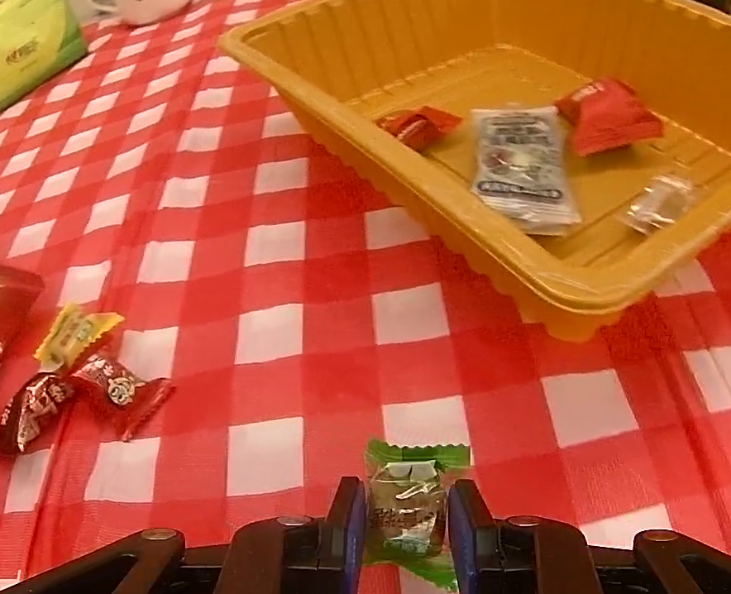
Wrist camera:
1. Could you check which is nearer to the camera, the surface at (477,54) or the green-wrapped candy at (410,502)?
The green-wrapped candy at (410,502) is closer.
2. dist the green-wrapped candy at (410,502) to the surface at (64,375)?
They're about 17.1 centimetres apart.
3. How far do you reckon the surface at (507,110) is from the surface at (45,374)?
roughly 24.6 centimetres
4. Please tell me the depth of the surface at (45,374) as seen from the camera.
The camera is 23.1 centimetres from the surface at (45,374).
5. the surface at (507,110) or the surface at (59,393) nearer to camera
Pretty sure it's the surface at (59,393).
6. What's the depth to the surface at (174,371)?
24.0 centimetres or so.
